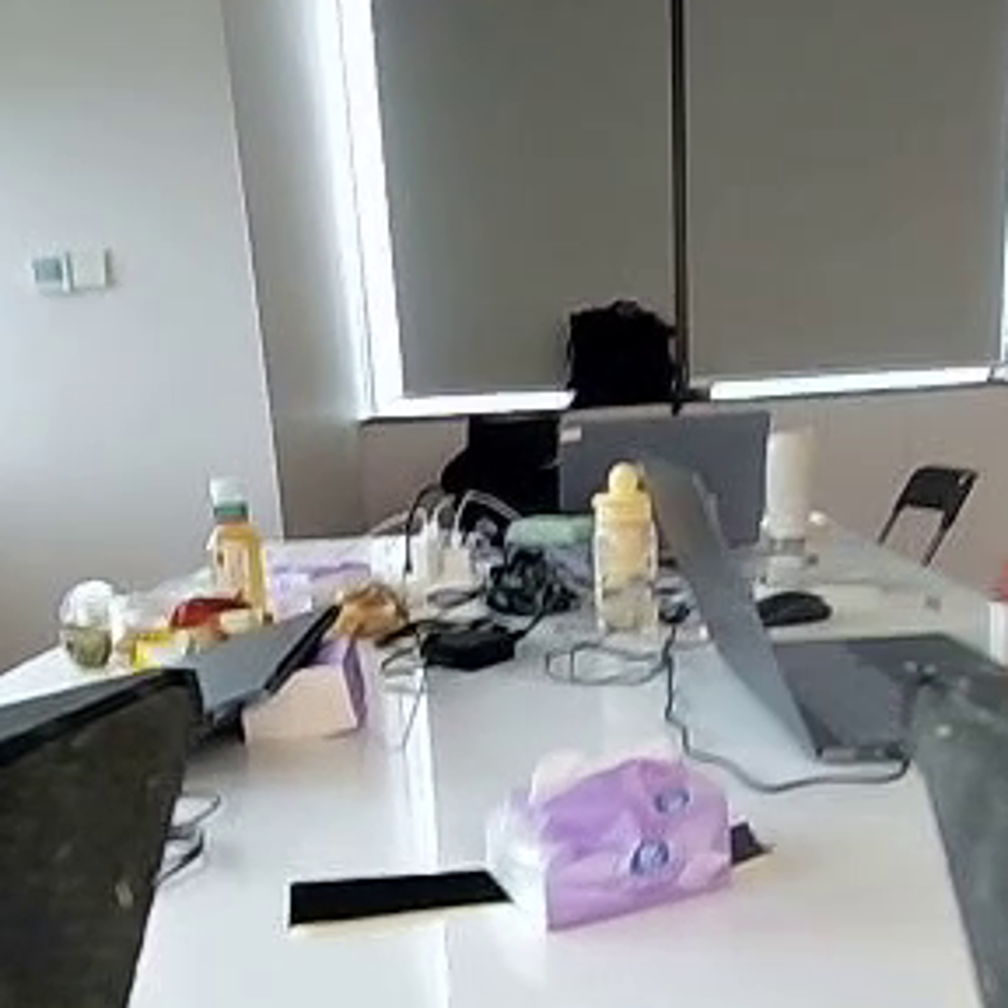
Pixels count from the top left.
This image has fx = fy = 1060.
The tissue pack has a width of 0.084 metres.
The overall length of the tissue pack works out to 0.138 metres.
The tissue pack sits 0.567 metres from the camera.
